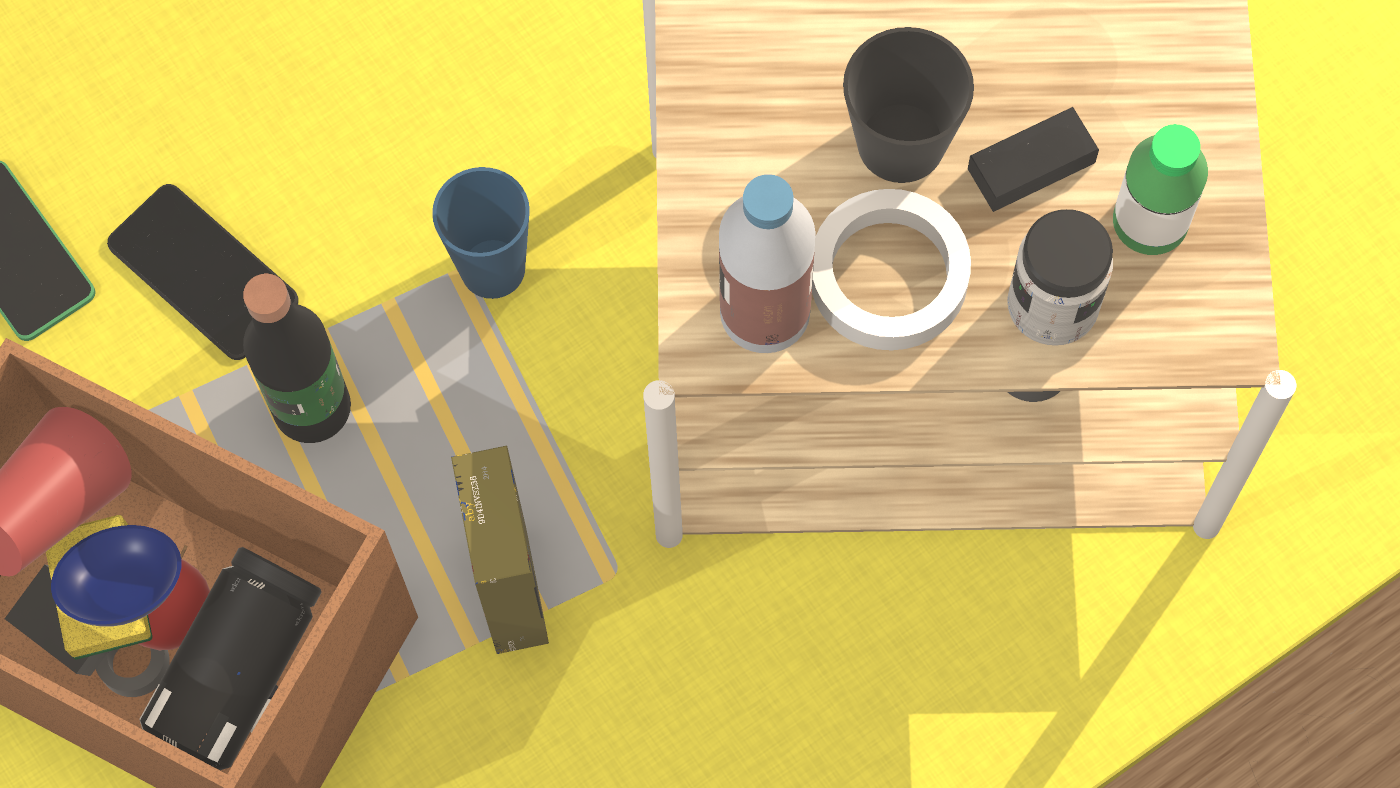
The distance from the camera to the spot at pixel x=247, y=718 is 2.00 m.
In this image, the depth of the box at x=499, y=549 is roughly 1.96 m.
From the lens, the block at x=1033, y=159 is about 1.89 m away.
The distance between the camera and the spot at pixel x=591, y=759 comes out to 2.10 m.
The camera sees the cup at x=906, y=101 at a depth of 1.93 m.
